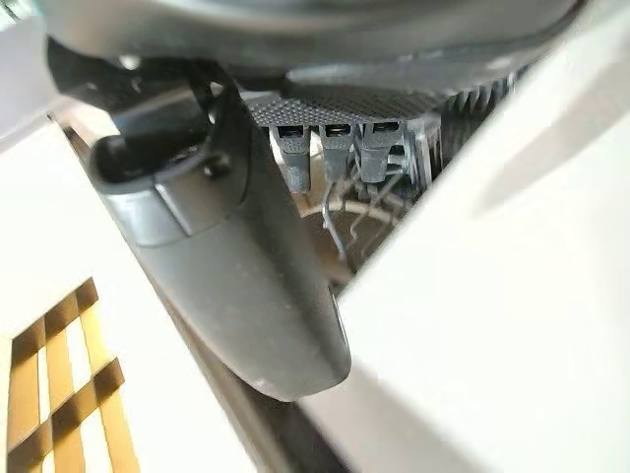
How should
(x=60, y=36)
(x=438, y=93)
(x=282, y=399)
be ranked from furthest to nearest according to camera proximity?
1. (x=282, y=399)
2. (x=438, y=93)
3. (x=60, y=36)

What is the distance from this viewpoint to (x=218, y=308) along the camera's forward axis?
0.06 meters

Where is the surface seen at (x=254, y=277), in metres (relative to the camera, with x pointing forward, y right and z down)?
(0.061, -0.012, 0.006)

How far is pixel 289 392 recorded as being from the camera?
9.4 centimetres

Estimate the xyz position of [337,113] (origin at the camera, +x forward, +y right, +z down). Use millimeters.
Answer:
(78, 6, -35)

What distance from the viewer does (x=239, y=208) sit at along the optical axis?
53 mm

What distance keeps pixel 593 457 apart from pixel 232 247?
0.22 metres

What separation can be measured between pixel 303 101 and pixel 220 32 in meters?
0.03

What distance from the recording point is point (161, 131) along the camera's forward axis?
0.162 feet

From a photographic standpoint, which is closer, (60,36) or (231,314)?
(60,36)

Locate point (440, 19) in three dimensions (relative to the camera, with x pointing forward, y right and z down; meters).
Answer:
(0.045, 0.019, -0.034)

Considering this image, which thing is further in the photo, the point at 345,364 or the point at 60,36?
the point at 345,364

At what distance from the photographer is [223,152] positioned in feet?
0.16

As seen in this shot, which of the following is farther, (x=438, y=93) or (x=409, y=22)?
(x=438, y=93)

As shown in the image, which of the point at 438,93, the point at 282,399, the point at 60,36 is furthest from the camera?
the point at 282,399

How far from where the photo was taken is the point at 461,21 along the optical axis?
1.81 inches

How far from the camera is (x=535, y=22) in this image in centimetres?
4.8

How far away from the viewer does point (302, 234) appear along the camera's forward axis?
0.242 ft

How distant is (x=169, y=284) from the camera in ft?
0.20

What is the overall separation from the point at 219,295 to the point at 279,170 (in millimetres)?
29

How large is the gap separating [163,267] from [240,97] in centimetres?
3.5

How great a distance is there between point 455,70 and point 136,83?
0.06m
